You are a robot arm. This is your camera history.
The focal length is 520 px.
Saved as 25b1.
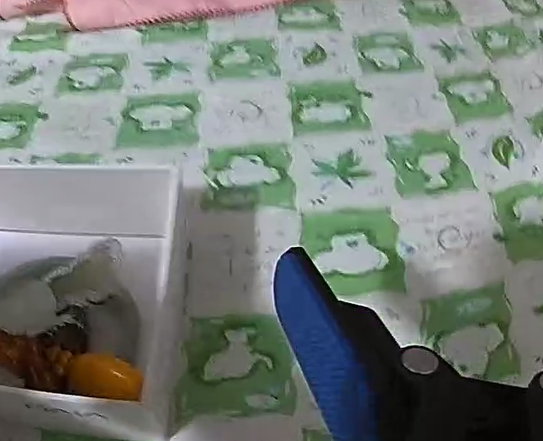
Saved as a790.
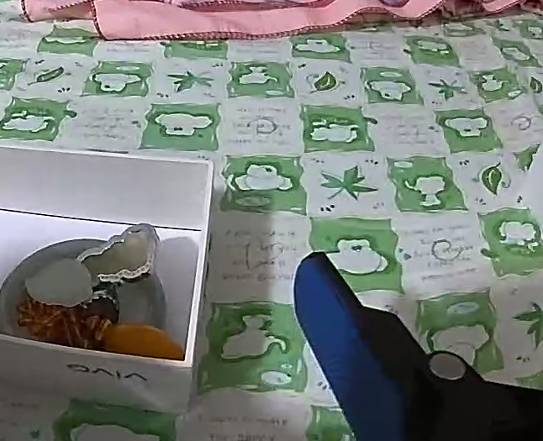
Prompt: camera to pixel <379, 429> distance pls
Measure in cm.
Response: Looks like 8.1 centimetres.

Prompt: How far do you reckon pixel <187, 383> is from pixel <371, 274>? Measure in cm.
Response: Roughly 10.8 centimetres in a straight line.

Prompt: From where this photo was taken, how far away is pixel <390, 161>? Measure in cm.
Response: It's 29.5 centimetres away.

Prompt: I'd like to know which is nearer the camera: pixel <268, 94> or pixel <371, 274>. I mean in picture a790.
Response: Pixel <371, 274>, by the look of it.

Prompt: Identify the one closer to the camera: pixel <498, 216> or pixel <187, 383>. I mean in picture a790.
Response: Pixel <187, 383> is closest.

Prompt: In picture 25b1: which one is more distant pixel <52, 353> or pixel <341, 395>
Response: Pixel <52, 353>, it's more distant.

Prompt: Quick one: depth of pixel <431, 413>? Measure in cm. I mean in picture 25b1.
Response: 7.4 centimetres, roughly.

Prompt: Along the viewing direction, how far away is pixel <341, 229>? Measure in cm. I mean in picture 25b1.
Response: About 22.9 centimetres from the camera.

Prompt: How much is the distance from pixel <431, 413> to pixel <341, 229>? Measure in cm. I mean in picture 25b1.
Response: Approximately 15.7 centimetres.

